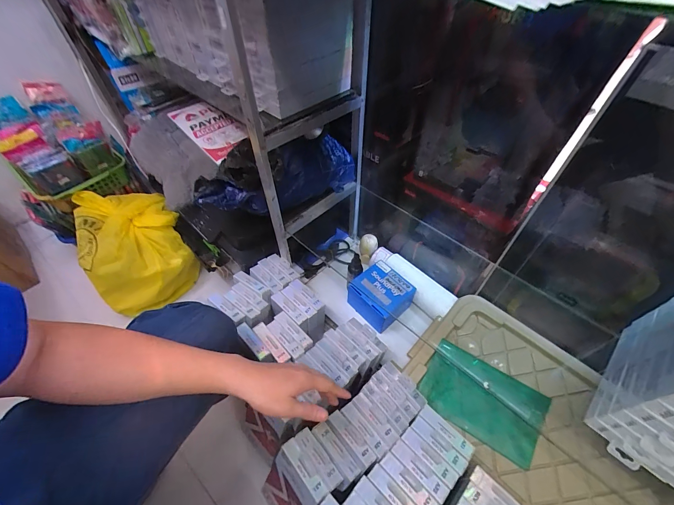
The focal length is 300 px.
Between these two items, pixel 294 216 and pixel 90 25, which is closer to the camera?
pixel 294 216

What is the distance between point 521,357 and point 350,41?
0.741 meters

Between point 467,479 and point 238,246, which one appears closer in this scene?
point 467,479

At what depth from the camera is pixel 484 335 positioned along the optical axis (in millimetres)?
687

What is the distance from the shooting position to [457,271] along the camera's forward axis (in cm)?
77.3

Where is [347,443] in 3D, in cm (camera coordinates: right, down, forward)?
(1.8, 33.5, 52.4)

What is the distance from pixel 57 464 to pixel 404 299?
25.41 inches

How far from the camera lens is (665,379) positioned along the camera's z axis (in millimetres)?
347

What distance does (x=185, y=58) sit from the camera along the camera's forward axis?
0.660m

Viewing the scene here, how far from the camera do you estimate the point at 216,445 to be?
0.668 metres

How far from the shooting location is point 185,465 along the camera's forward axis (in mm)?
643

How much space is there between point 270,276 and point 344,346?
0.824ft

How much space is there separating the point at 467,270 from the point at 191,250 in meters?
0.766

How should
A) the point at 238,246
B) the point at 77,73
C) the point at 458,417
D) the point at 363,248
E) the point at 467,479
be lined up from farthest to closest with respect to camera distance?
1. the point at 77,73
2. the point at 363,248
3. the point at 238,246
4. the point at 458,417
5. the point at 467,479

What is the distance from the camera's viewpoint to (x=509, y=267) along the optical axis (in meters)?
0.638

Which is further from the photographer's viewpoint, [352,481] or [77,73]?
[77,73]

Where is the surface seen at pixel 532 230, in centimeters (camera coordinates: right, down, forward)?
(37.1, -4.2, 56.8)

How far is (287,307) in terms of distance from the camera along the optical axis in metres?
0.681

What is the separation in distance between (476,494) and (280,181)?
0.658m

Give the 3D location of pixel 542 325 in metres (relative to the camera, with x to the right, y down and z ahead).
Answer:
(0.472, 0.166, 0.684)

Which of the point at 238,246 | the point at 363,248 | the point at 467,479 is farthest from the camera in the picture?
the point at 363,248

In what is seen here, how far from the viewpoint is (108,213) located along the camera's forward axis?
0.862 meters

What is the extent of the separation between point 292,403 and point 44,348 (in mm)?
288
